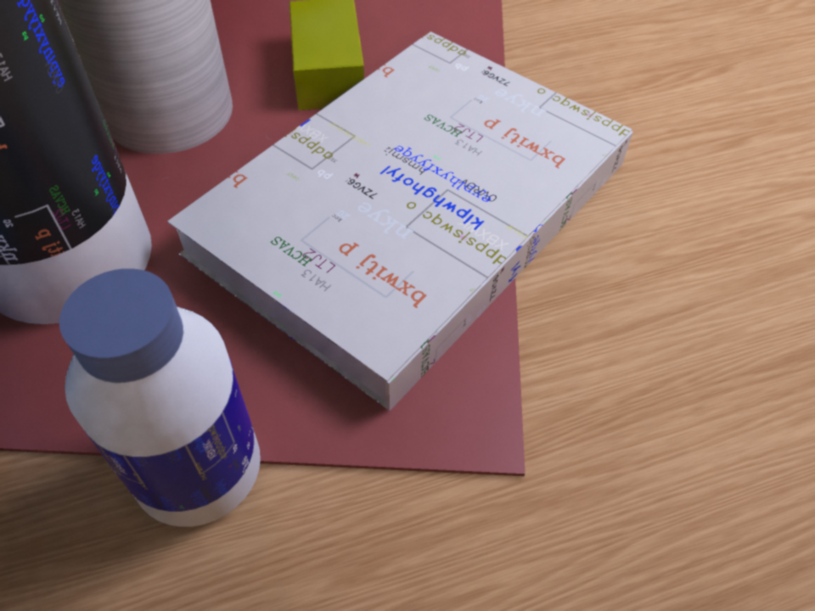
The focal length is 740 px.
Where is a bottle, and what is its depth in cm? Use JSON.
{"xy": [158, 398], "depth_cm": 21.0}
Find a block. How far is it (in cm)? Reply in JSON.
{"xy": [324, 51], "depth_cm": 39.3}
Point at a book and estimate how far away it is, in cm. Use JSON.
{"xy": [401, 210], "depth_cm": 33.1}
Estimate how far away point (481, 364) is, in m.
0.311
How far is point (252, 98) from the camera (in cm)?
41.2
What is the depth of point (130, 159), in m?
0.382
